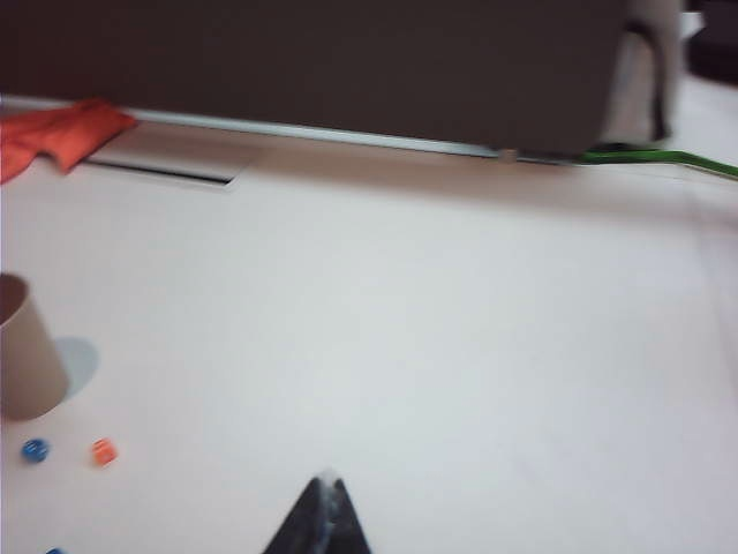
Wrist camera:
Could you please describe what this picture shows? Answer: A slightly blurry view of a white surface shows a tan cup and a few small blue and orange objects on the left, a red-orange item at the upper left, a large dark panel along the top with a green strip near its right end, and a dark gripper tip at the bottom.
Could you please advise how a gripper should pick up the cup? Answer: Grip it gently by its sides so that it isn't crushed or tipped over.
Along the viewing direction, how far away is the spot at (30, 136)? Answer: Roughly 0.725 m.
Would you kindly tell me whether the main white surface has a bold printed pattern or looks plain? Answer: It looks plain, with no bold printed pattern.
Which is the more faraway one, the paper cup near (24, 361) or the spot at (721, 39)? Answer: The more distant is the spot at (721, 39).
